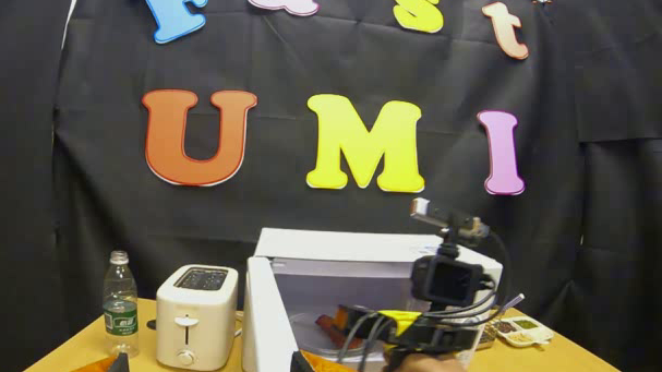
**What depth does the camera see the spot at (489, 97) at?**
About 40.9 inches.

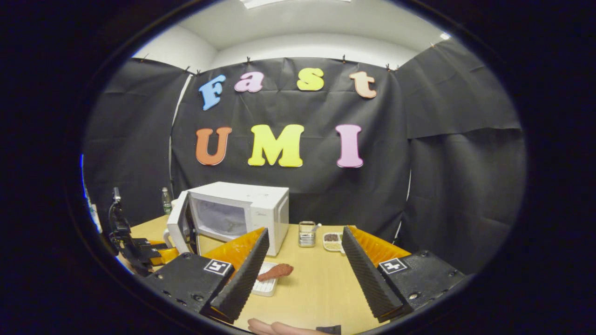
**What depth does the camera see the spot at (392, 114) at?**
About 33.6 inches.

